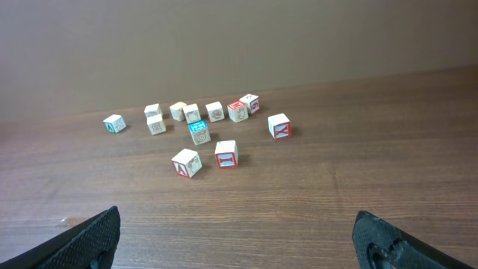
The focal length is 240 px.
Input: How much does the wrist need to advance for the fingertips to be even with the pale cube near (214, 107)? (Unit: millimetres)
Output: Approx. 404 millimetres
Input: On which side, left or right, of the fingers is the pale cube near (214, 107)?
Output: Left
